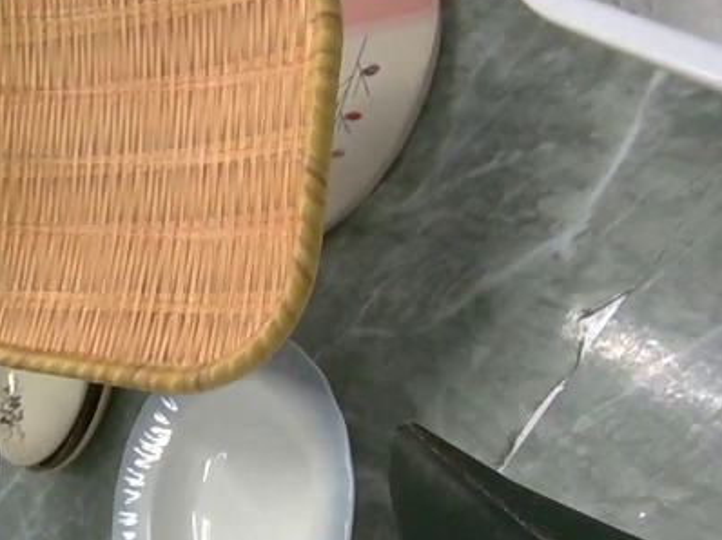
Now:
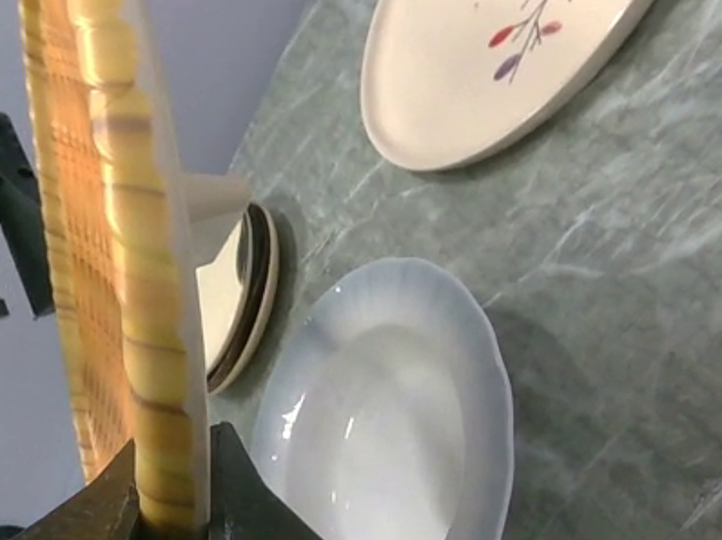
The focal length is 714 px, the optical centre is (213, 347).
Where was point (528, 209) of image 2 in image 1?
[335, 287]
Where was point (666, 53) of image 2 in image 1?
[420, 175]
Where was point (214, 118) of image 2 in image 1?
hidden
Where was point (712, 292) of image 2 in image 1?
[471, 341]
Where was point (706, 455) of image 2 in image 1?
[481, 456]
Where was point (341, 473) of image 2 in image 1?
[200, 519]
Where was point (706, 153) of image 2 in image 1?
[455, 245]
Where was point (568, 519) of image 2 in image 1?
[393, 521]
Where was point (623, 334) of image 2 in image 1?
[415, 376]
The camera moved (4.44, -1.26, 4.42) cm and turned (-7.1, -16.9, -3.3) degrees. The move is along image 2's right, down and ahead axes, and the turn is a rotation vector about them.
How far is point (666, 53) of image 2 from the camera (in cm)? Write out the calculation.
In image 1: (420, 175)
Lens distortion: too large to triangulate
Estimated depth ≈ 25.2 cm
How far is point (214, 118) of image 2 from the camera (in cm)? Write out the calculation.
In image 1: hidden, so can't triangulate
Estimated depth ≈ 65.6 cm
